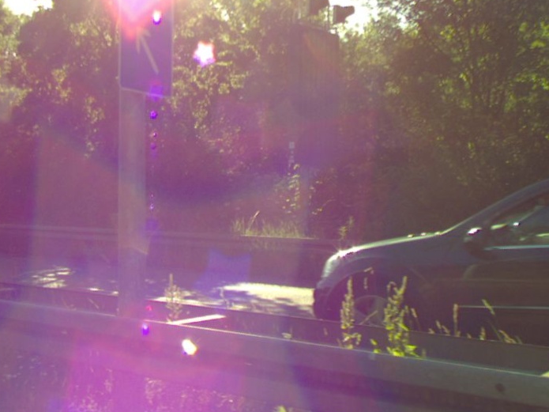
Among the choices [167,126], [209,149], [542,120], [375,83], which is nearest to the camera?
[542,120]

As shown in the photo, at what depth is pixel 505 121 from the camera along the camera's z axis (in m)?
16.9

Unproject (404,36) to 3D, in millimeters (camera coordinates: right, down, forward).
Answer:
(8265, -10756, 53245)

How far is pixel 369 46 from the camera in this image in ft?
57.6

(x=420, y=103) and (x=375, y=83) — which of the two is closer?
(x=375, y=83)

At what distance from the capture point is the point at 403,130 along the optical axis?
166 ft

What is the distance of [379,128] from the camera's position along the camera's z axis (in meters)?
18.4

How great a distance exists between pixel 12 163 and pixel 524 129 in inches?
595

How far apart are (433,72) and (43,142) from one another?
33.9 m

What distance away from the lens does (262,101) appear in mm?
35893

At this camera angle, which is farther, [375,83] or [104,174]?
[104,174]

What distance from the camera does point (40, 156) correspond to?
25276 millimetres

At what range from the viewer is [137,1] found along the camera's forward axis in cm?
454

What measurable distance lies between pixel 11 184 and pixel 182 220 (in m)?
6.64

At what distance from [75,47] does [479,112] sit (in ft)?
38.2

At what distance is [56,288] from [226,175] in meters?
9.94

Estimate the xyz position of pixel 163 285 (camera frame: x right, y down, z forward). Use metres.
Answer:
(-2.02, 1.39, 14.05)

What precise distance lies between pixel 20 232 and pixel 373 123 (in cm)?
982

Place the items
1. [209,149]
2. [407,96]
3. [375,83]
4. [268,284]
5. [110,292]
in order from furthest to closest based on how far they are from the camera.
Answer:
1. [407,96]
2. [209,149]
3. [375,83]
4. [268,284]
5. [110,292]

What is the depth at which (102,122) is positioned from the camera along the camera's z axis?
2230cm

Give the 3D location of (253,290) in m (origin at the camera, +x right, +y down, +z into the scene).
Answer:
(-0.40, 1.42, 13.84)

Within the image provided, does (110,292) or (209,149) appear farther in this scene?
(209,149)

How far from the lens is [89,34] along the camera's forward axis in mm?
24917
